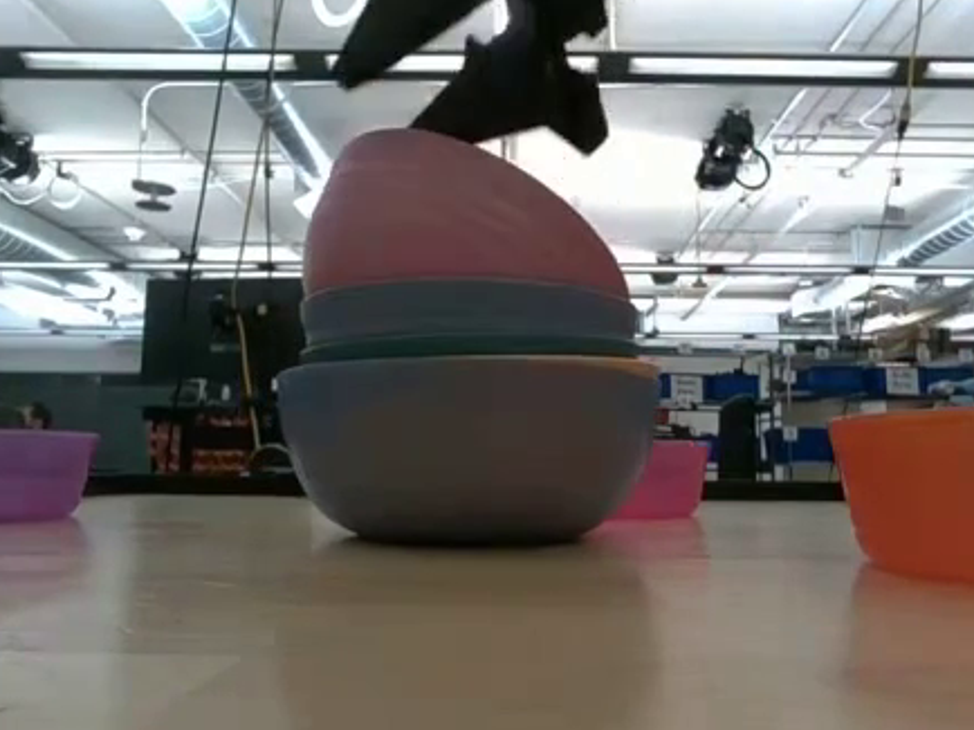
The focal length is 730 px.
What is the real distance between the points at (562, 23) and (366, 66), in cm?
9.6
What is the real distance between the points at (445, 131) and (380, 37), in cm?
5.6
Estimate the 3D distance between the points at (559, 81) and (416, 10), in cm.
11.0
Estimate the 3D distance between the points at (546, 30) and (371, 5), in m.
0.081
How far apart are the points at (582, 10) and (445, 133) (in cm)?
7.6
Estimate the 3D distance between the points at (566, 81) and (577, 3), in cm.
6.0
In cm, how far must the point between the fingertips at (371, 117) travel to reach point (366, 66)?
3.1
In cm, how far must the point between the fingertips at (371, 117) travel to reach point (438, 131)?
3.2
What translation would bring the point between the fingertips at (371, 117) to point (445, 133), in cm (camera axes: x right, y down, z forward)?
2.9, 0.0, 1.8
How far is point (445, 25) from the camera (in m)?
0.271
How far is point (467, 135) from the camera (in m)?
0.325
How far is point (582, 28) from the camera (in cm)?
31.5
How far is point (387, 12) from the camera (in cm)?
27.2
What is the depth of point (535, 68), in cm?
33.3
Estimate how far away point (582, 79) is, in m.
0.350
